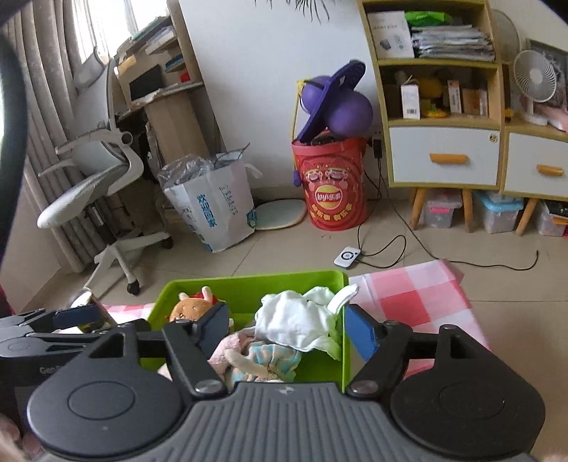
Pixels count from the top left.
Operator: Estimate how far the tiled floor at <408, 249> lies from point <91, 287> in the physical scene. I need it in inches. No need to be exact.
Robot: approximately 53in
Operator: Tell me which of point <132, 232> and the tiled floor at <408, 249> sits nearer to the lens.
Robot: the tiled floor at <408, 249>
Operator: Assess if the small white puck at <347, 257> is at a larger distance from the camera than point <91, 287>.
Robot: no
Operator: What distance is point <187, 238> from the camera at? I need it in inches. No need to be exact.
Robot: approximately 50in
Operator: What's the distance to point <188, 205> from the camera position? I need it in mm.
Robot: approximately 996mm
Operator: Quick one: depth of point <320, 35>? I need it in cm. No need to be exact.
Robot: approximately 74cm
